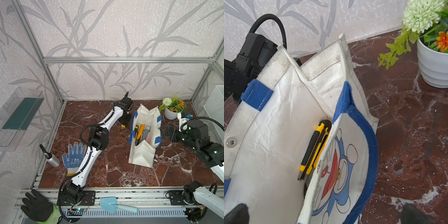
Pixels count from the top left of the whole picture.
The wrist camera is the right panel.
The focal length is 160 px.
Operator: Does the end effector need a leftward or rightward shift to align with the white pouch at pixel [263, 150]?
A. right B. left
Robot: B. left
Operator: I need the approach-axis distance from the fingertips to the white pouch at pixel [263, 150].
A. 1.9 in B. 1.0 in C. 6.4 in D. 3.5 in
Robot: C. 6.4 in
